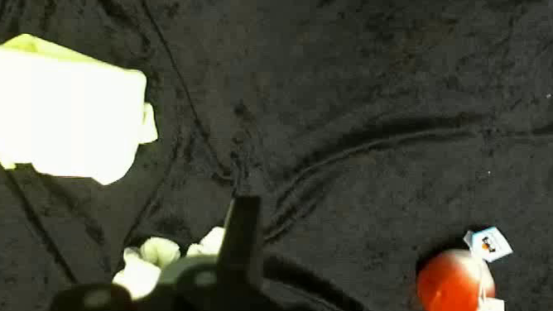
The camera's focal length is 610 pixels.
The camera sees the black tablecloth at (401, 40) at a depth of 57 cm.
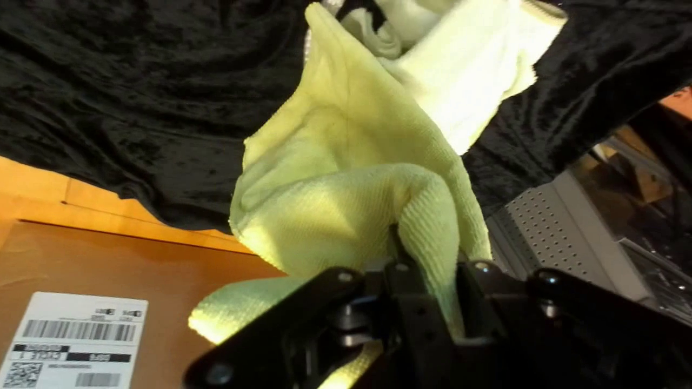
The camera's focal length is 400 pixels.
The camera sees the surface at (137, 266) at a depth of 46 cm.
